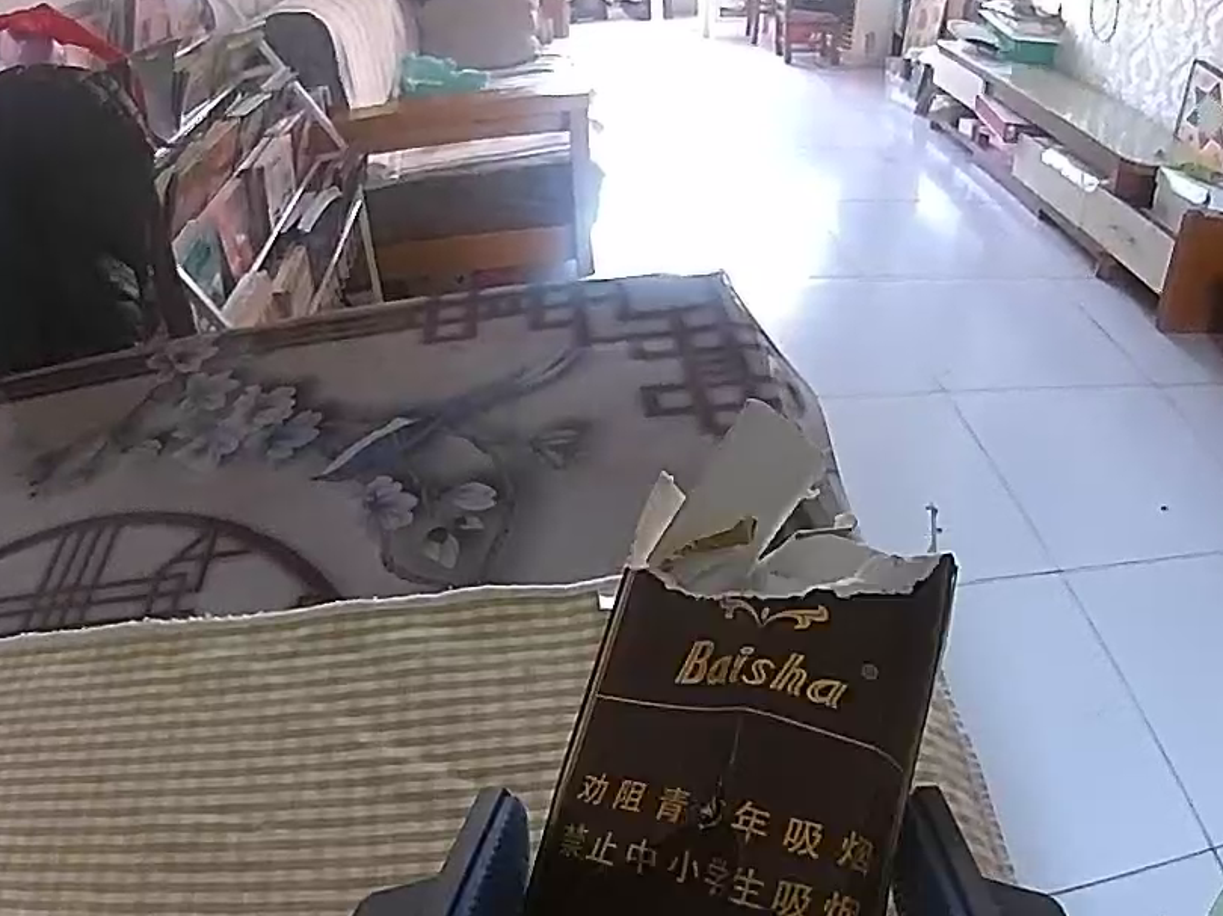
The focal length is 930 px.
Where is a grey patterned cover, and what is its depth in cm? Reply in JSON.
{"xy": [348, 461], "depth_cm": 54.7}
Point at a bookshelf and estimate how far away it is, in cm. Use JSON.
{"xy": [243, 216], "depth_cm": 126.5}
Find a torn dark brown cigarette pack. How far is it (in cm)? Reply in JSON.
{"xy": [733, 817], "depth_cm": 10.6}
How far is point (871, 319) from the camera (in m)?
2.252
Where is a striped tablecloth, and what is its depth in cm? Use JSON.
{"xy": [104, 776], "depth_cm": 37.0}
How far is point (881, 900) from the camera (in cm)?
10.2
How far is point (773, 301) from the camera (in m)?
2.301
